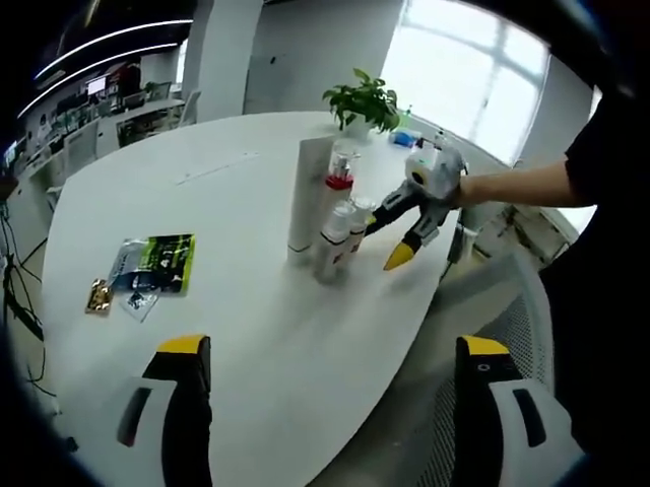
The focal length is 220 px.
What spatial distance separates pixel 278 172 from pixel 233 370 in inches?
18.70

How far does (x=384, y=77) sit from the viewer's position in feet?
6.322

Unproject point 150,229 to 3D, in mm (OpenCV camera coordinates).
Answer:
(-333, -26, 297)

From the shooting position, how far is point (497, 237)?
185.1 centimetres

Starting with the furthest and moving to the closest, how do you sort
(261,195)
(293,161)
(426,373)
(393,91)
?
(393,91), (293,161), (261,195), (426,373)

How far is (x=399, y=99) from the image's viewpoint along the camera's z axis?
6.569 feet

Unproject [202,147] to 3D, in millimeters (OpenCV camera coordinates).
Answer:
(-436, -330, 590)

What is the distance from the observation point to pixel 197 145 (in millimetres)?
598

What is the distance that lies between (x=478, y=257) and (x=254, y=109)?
396.2 cm

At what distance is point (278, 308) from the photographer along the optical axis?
10.46 inches

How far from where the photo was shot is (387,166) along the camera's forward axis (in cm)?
76.7

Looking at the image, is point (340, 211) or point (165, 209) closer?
point (340, 211)

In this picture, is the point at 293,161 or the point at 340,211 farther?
the point at 293,161

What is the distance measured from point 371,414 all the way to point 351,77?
2.938 m

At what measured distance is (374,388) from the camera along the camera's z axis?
0.692ft

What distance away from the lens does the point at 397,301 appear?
0.314 m

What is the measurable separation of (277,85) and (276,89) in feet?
0.233
